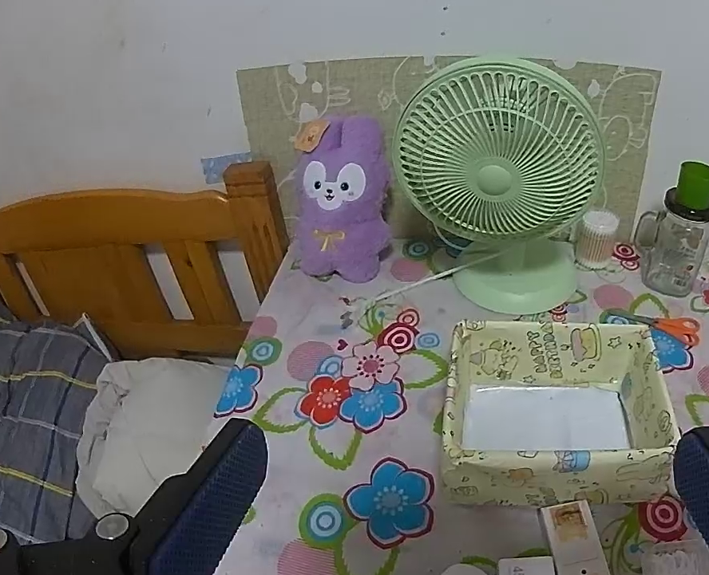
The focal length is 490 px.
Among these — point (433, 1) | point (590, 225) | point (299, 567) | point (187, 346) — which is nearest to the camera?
point (299, 567)

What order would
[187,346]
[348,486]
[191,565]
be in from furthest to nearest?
[187,346]
[348,486]
[191,565]

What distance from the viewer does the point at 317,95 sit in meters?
0.65

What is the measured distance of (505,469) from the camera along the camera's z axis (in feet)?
1.14

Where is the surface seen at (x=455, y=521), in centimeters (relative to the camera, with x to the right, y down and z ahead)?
(8.3, 21.4, 40.4)

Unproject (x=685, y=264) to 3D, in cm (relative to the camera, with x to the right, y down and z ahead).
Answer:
(42.9, -3.0, 53.5)

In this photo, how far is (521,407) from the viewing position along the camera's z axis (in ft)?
1.57

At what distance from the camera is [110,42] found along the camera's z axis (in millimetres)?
644

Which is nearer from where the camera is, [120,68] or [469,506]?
[469,506]

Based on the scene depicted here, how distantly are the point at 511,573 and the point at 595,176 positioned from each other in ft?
1.25

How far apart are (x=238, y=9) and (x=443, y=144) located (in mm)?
382

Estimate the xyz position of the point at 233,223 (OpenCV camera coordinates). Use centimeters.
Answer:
(-19.7, -10.0, 77.1)

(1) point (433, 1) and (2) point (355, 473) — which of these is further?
(1) point (433, 1)

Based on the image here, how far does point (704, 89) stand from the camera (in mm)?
517

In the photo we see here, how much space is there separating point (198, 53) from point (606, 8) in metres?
0.57

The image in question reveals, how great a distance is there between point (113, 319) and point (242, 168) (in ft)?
1.69

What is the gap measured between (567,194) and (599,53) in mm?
258

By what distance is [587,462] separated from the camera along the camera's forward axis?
32.8 cm

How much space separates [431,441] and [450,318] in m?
0.18

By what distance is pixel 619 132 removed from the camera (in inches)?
23.42

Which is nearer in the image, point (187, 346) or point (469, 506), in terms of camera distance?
point (469, 506)

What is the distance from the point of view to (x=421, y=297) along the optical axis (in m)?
0.66

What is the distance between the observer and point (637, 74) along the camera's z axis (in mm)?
536
